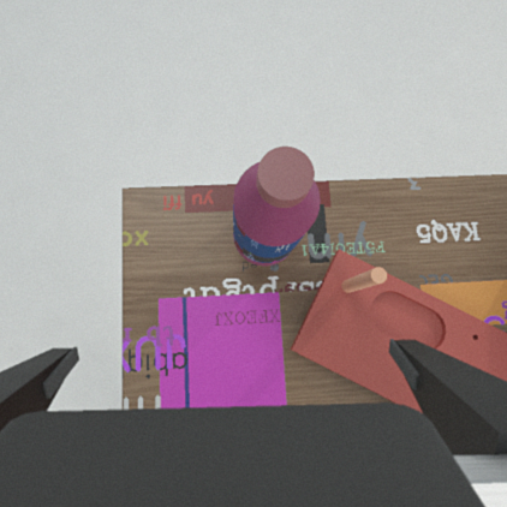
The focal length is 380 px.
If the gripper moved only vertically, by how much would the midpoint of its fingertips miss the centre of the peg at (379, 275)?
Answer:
roughly 4 inches
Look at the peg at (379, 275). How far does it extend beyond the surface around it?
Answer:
roughly 3 inches
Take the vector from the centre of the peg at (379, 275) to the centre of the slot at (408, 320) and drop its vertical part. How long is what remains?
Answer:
roughly 2 inches
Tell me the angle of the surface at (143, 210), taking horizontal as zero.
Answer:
roughly 0 deg
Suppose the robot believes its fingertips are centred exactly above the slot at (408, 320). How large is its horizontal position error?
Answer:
roughly 6 inches
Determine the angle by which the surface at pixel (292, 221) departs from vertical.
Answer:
roughly 28 deg
